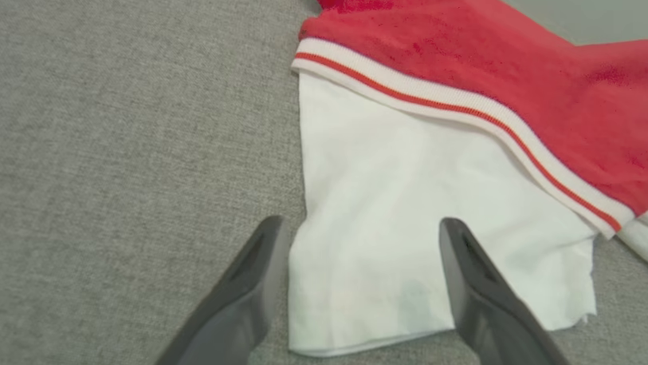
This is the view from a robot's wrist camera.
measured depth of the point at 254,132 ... 14.9 cm
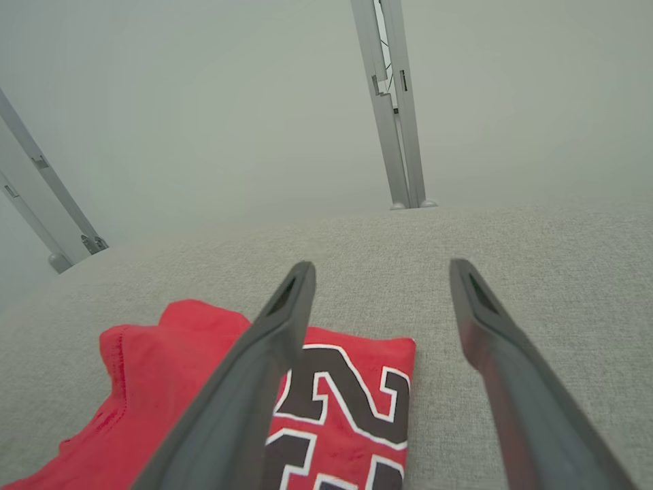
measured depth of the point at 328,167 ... 74.9 cm
